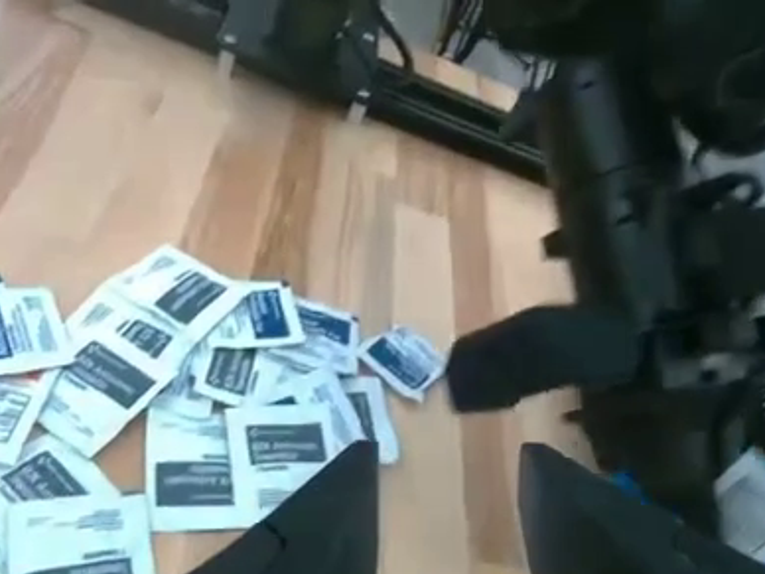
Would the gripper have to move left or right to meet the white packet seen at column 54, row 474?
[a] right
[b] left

[b] left

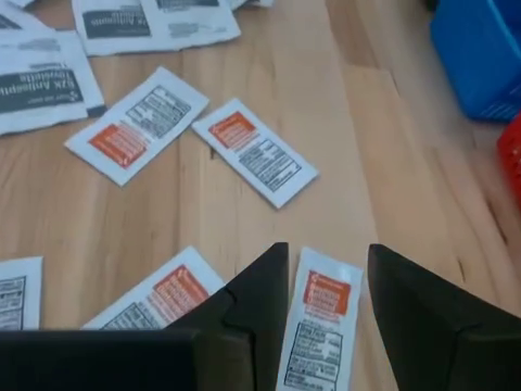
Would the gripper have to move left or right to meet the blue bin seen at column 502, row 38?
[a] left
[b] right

[b] right

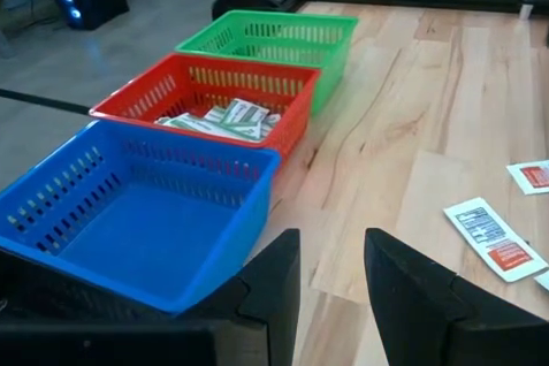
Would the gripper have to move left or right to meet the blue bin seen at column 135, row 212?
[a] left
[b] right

[a] left

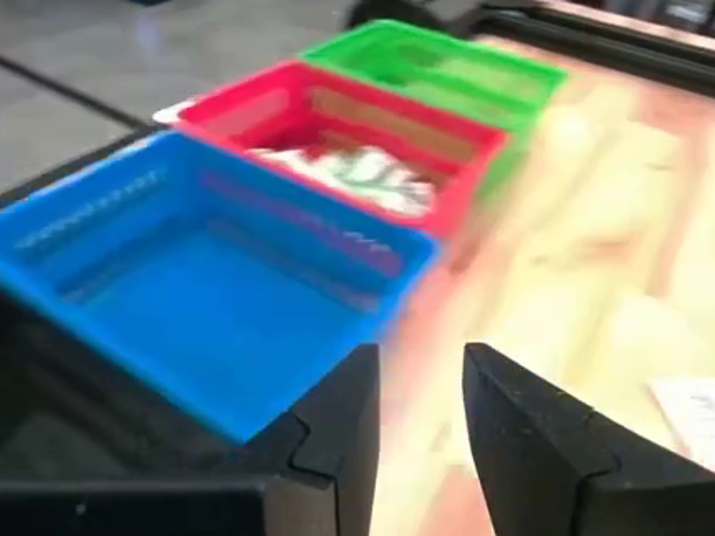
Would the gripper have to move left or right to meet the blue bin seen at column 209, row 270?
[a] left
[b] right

[a] left

